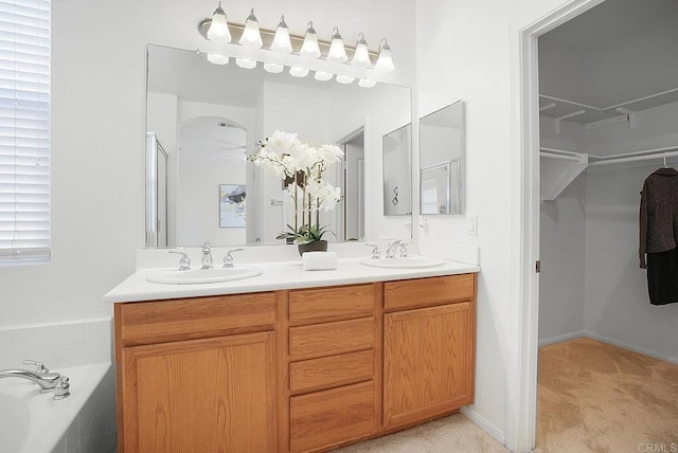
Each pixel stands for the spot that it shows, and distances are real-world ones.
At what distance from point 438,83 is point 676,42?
186 cm

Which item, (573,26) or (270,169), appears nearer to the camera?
(270,169)

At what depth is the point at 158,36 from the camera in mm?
1782

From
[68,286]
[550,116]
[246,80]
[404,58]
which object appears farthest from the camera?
[550,116]

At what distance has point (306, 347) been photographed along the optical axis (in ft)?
4.78

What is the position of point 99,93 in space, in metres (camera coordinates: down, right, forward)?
(-0.66, -1.19, 1.68)

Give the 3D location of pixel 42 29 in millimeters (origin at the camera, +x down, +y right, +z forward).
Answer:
(-955, -1431, 1640)

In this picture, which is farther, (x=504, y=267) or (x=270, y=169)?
(x=270, y=169)

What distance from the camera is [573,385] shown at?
2.22 m

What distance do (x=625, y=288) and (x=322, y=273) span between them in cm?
277

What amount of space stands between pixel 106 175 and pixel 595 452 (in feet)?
8.85

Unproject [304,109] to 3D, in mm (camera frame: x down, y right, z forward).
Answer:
(-720, -212, 2086)

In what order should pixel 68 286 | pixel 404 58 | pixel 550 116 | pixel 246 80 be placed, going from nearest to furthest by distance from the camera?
pixel 68 286 → pixel 246 80 → pixel 404 58 → pixel 550 116

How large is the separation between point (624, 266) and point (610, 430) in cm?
164

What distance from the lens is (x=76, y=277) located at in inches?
65.4

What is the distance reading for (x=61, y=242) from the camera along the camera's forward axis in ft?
5.38

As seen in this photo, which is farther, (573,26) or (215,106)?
(573,26)

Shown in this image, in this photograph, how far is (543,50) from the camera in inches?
110

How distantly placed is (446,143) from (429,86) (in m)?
0.45

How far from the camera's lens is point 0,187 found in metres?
1.58

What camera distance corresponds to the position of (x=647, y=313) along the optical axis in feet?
8.84

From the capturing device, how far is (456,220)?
2.01 meters

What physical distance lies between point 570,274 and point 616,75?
1705 mm
